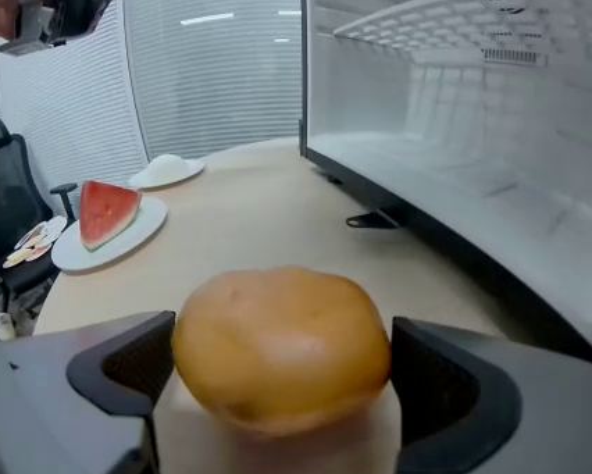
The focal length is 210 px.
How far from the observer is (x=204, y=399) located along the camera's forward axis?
0.224 ft

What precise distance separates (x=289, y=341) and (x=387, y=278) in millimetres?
123

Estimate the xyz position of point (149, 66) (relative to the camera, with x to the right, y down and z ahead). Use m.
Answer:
(-0.596, -0.695, 0.587)

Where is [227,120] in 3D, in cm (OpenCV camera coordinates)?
(-28.7, -49.1, 78.1)

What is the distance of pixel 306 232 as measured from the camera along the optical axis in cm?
22.1

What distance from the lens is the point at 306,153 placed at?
0.339m

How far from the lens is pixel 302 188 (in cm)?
31.6

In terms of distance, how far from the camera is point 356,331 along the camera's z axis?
78 mm

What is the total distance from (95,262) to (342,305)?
23.4 cm

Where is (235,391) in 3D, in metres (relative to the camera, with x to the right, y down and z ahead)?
(-0.020, 0.055, 0.065)

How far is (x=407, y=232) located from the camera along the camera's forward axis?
215mm

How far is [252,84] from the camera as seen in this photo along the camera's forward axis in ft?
2.327

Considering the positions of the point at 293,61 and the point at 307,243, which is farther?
the point at 293,61

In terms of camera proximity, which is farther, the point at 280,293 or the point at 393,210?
the point at 393,210

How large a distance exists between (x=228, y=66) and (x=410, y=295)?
0.941 meters

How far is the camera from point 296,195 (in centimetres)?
29.6

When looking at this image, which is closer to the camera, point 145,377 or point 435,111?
point 145,377

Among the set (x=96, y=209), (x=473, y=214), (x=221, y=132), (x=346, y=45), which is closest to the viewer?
(x=473, y=214)

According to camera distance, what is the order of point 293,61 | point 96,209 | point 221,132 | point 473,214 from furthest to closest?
point 221,132 → point 293,61 → point 96,209 → point 473,214

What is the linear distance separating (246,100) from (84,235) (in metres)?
0.808

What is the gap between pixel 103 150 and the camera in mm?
753

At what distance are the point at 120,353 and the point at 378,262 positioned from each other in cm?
18.5

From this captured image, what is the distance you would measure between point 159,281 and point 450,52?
492 mm
